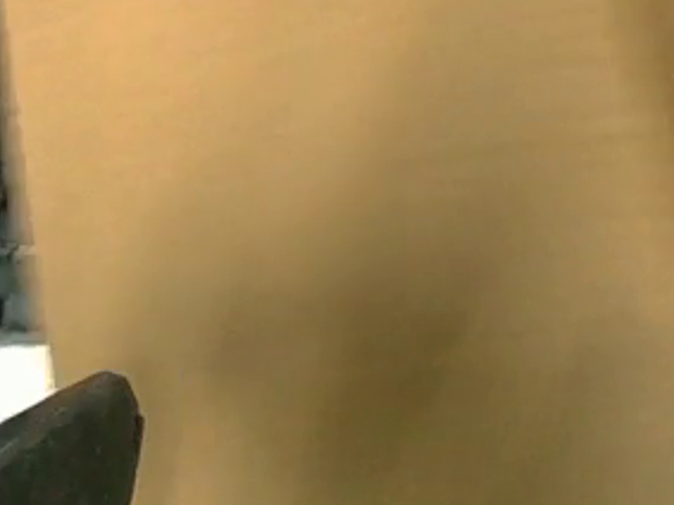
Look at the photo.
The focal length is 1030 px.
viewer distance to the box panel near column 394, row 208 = 17 cm
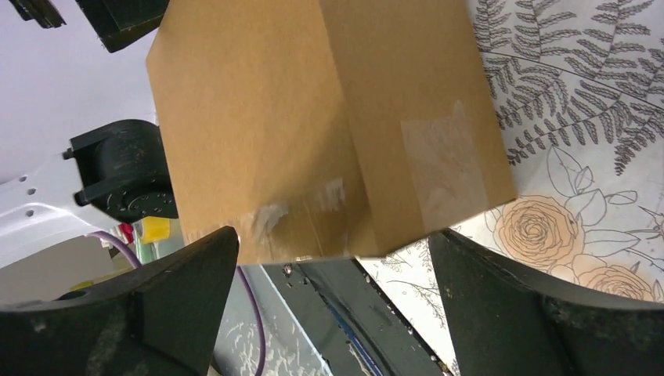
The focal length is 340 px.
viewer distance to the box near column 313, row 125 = 12 cm
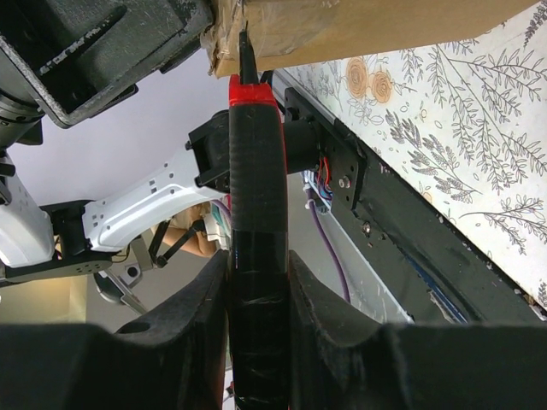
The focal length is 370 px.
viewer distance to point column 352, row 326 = 7 cm
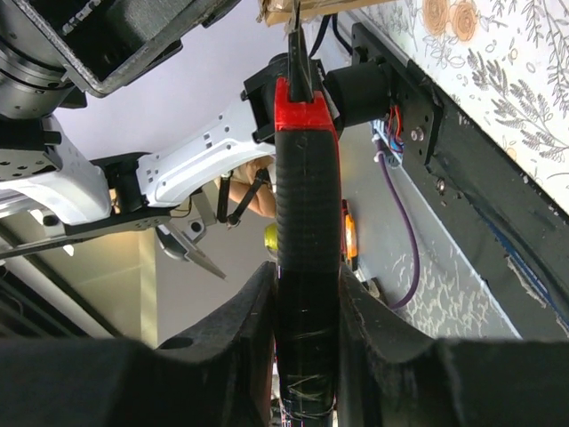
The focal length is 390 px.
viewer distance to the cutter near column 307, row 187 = 10 cm
